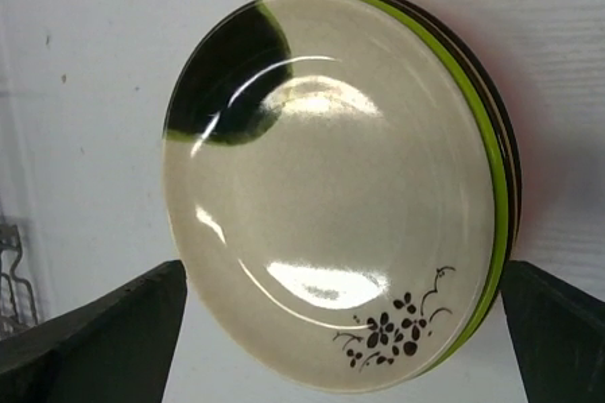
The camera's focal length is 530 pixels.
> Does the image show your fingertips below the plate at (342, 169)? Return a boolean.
true
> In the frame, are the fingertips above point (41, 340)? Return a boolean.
true
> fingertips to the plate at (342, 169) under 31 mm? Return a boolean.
false
